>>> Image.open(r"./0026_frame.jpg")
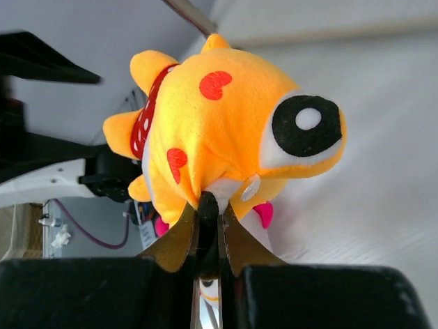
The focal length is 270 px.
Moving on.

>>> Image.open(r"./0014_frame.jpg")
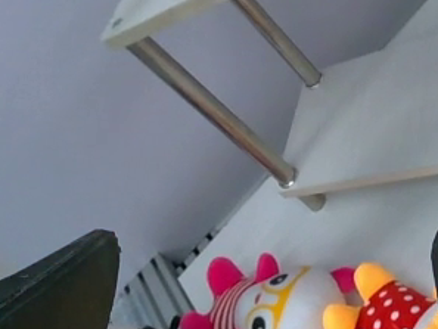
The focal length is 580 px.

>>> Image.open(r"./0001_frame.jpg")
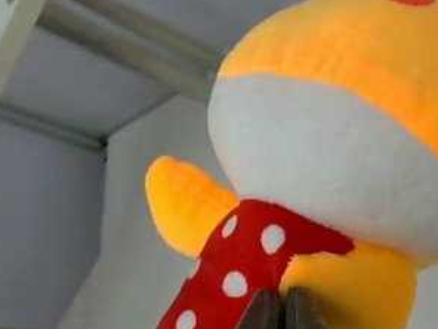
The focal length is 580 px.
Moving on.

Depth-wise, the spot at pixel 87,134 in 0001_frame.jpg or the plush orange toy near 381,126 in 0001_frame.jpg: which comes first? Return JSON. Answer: {"answer": "plush orange toy near 381,126 in 0001_frame.jpg"}
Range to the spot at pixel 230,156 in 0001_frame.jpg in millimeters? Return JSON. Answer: {"answer_mm": 163}
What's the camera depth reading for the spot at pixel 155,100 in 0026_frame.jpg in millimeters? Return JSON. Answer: {"answer_mm": 205}
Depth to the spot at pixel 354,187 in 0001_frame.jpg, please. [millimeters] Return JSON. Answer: {"answer_mm": 140}
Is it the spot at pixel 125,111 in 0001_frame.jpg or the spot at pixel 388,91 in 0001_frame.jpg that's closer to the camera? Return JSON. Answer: {"answer": "spot at pixel 388,91 in 0001_frame.jpg"}
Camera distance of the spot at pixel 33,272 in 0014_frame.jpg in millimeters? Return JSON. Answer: {"answer_mm": 114}
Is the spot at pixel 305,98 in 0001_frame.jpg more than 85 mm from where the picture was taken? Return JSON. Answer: {"answer": true}
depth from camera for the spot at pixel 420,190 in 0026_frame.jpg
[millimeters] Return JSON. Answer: {"answer_mm": 272}
